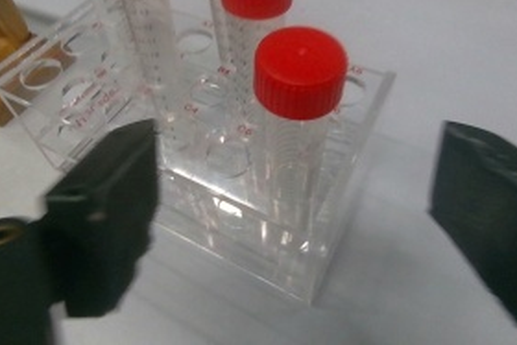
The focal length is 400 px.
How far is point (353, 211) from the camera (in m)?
0.202
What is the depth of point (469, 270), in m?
0.180
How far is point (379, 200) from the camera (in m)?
0.206
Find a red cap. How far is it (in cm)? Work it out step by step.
Location: (301, 63)
Opposite edges: (297, 119), (303, 29)
Size in the image = √((303 - 297)² + (119 - 29)²) = 90 px
True size ≈ 2.1 cm
Depth = focal length × true size / size in the image = 400 × 2.1 / 90 = 9.3 cm
